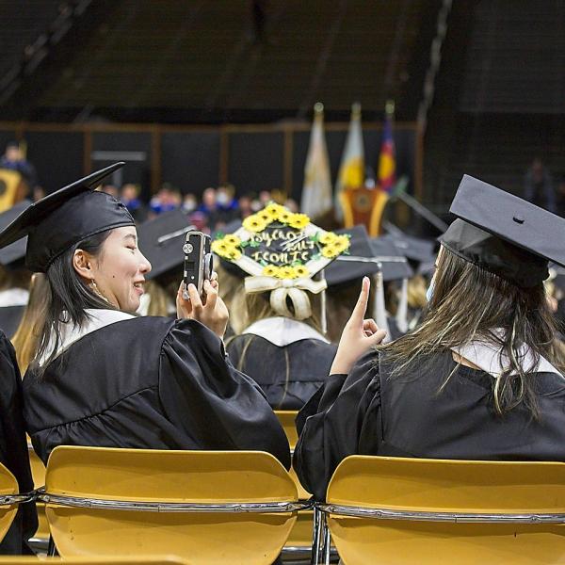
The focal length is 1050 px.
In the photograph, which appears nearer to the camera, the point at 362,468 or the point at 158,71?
the point at 362,468

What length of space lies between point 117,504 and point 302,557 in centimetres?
134

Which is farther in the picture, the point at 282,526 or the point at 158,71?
the point at 158,71

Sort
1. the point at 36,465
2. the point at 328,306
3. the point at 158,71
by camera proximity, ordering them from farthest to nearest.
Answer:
the point at 158,71
the point at 328,306
the point at 36,465

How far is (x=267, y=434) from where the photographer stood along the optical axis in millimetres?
2715

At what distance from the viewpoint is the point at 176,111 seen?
20469 mm

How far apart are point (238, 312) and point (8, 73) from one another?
737 inches

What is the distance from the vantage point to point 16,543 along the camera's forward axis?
2.83 m

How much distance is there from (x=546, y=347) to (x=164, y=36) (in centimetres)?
2216

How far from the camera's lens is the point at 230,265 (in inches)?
172

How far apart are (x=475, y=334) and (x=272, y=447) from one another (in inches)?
23.9

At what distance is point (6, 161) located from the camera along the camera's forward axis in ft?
51.7

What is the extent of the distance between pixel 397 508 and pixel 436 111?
18.8 m

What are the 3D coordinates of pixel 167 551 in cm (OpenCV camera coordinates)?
(-26, 61, 240)

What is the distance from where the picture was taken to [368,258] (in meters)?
5.11

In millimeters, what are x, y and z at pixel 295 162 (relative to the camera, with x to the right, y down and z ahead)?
(221, -2084, 18234)

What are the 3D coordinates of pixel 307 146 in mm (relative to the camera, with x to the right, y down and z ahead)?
(430, -2344, 18094)

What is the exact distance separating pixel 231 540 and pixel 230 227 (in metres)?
3.17

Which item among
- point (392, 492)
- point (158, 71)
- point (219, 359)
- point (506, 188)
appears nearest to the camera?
point (392, 492)

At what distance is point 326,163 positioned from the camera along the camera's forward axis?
694 inches

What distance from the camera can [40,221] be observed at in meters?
2.98

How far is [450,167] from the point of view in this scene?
63.3 feet

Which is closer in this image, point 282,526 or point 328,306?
point 282,526
